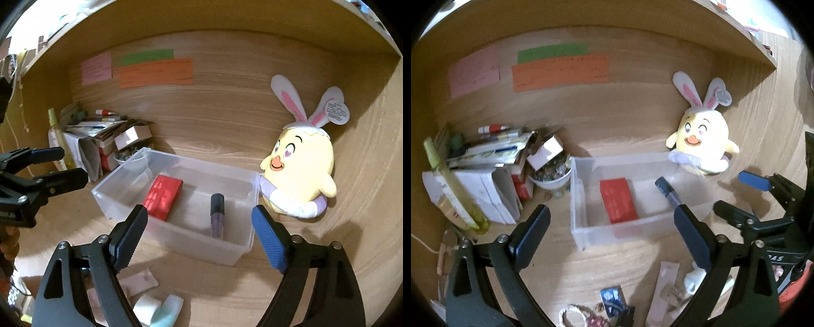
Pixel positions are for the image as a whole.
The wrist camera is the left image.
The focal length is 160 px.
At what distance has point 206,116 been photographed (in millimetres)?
353

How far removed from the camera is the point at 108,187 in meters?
0.252

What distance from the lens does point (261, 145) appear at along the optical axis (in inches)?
14.02

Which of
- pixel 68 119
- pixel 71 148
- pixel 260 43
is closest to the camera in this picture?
pixel 260 43

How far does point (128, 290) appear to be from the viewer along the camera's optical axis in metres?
0.157

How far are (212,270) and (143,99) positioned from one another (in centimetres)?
40.6

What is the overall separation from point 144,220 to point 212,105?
0.991 feet

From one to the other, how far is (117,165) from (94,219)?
0.593ft

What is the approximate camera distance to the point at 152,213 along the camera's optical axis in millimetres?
272

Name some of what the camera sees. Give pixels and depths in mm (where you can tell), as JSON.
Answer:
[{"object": "white roll", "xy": [149, 307]}, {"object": "dark capped tube", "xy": [217, 214], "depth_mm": 259}, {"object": "clear plastic bin", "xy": [174, 233]}, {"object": "red box", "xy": [163, 196], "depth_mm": 297}, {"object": "yellow bunny-eared plush", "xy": [299, 173], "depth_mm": 212}]

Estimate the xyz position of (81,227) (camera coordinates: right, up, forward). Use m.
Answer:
(-0.241, -0.124, 0.236)

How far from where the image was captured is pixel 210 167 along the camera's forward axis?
30.5cm

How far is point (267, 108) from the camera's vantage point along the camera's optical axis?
304mm

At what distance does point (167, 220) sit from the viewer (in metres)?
0.273

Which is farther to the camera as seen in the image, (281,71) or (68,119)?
(68,119)

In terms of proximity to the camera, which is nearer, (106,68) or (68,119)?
(106,68)

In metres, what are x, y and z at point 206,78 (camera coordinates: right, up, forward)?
(0.017, 0.195, 0.303)

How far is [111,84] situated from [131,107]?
0.337 feet
